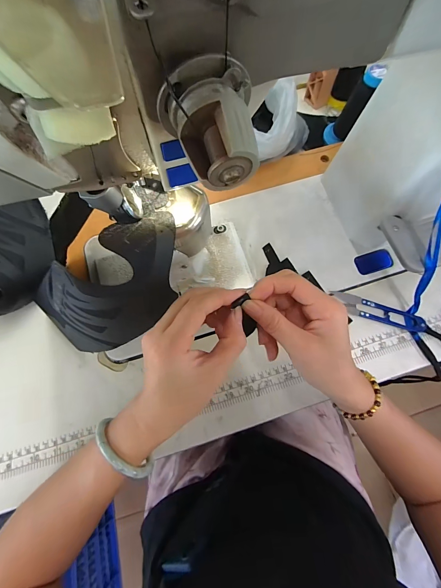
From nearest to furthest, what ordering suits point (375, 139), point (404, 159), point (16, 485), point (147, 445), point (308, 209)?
point (147, 445)
point (404, 159)
point (375, 139)
point (16, 485)
point (308, 209)

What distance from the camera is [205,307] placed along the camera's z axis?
21.4cm

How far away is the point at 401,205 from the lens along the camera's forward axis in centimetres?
30.1

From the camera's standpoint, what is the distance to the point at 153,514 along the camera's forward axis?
47.3cm

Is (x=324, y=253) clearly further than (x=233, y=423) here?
Yes

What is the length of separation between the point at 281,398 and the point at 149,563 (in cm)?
30.1

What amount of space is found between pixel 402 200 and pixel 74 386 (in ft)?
1.435

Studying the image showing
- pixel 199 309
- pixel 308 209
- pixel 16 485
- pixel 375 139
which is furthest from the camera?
pixel 308 209

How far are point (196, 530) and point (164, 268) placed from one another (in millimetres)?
369

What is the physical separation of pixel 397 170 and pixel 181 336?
27.2 centimetres

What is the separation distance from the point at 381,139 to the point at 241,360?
0.973ft

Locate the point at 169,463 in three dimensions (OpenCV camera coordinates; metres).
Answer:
(-0.085, 0.276, 0.489)

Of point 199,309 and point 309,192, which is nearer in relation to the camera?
point 199,309

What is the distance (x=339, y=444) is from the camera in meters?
0.514

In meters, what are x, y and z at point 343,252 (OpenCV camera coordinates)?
(0.178, -0.064, 0.408)

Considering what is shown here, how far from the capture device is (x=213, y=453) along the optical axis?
0.484 m

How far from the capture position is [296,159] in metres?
0.438

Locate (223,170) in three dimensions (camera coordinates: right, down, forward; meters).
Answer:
(0.001, -0.035, 0.077)

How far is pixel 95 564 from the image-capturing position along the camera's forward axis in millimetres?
848

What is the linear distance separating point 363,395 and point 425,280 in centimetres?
15.8

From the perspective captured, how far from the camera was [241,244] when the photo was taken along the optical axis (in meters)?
0.403

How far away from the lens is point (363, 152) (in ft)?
1.049

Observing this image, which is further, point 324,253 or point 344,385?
point 324,253
